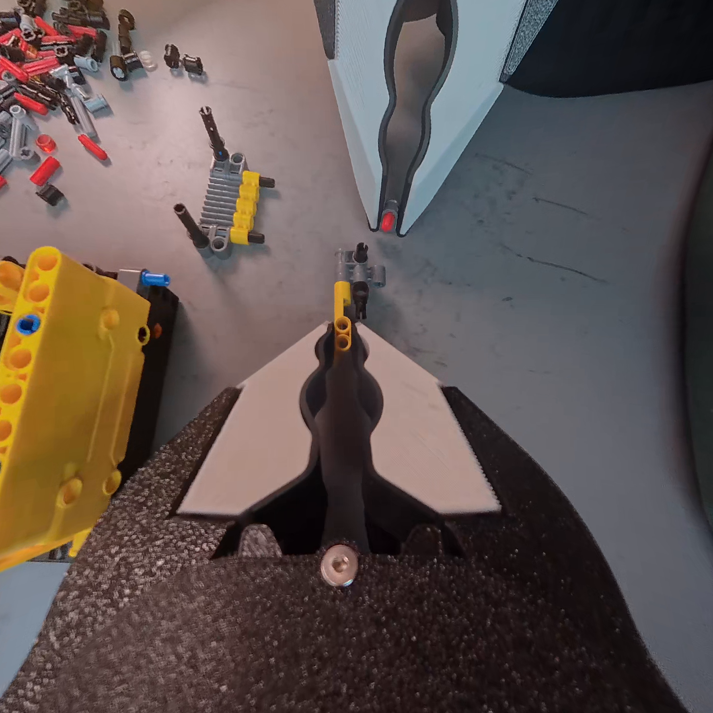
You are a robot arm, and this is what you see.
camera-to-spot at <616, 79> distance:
0.195m.
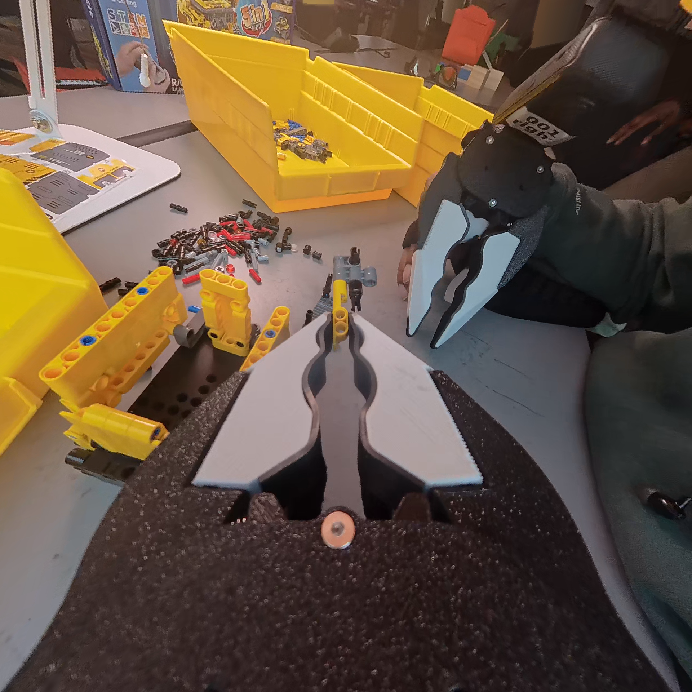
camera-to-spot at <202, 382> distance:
0.167m.
